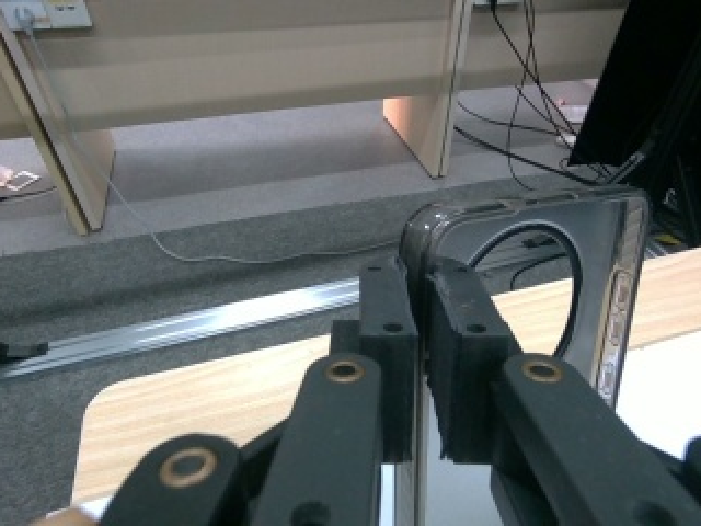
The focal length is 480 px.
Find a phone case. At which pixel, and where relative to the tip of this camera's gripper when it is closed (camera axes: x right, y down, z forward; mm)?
(614, 318), offset (77, 12, 48)

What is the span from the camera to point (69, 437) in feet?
3.332

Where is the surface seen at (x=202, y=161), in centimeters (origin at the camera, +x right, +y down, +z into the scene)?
(-56.9, -39.4, 186.6)

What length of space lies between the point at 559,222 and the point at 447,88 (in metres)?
1.526

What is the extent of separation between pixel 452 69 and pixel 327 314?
0.868m

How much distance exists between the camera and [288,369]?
14.34 inches

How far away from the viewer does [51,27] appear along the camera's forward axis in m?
1.144

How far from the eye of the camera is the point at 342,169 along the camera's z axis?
71.34 inches

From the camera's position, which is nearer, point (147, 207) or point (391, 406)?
point (391, 406)

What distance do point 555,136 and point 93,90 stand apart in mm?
1724

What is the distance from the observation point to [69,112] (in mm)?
1300

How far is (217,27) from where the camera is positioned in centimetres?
125.4

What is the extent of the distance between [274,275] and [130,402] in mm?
1043

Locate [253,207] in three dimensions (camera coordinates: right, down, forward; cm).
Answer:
(-32.8, -19.0, 163.3)

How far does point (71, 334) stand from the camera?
1239mm

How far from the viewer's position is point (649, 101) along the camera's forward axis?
125.8cm

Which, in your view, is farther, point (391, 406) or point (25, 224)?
point (25, 224)

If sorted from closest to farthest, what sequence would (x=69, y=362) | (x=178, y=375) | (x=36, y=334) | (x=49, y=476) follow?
(x=178, y=375)
(x=49, y=476)
(x=69, y=362)
(x=36, y=334)
